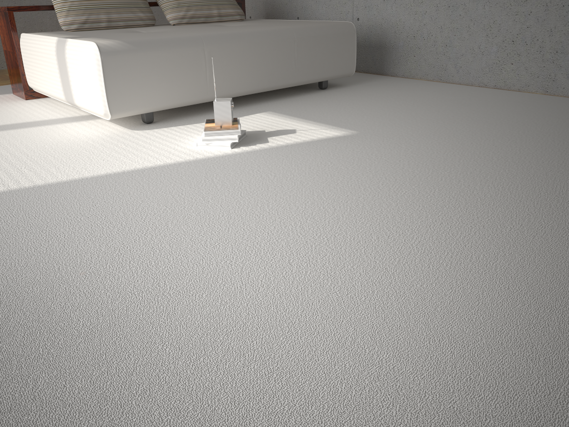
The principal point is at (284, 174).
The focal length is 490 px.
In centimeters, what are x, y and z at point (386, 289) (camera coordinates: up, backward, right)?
(-30, -128, 27)

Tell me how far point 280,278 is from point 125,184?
1.01 metres

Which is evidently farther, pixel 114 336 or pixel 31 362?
pixel 114 336

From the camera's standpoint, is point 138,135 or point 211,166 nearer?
point 211,166

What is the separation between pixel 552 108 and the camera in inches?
124

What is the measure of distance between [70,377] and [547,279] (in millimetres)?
1184

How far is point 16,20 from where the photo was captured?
5.87 metres

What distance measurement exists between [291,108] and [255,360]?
2.49m

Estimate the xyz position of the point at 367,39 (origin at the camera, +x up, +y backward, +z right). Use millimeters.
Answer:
(1287, -4705, 790)

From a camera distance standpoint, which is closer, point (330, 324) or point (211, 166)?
point (330, 324)

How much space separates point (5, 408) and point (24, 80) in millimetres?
3562

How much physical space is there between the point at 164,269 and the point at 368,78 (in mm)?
3500

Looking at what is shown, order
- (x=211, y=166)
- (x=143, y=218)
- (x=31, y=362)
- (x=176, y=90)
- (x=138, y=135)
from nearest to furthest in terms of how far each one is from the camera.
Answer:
(x=31, y=362), (x=143, y=218), (x=211, y=166), (x=138, y=135), (x=176, y=90)

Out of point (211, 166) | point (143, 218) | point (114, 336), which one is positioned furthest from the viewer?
point (211, 166)

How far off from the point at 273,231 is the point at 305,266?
0.83ft

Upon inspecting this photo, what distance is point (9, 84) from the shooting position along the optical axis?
4793mm

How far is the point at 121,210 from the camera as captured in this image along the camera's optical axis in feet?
5.95

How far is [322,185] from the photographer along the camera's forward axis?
2.00 m

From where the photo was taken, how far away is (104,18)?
3879 millimetres

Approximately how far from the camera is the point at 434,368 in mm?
1008

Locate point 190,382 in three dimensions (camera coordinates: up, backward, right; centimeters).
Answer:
(-42, -99, -19)

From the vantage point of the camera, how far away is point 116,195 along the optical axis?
196cm

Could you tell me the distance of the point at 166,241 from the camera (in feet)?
5.16
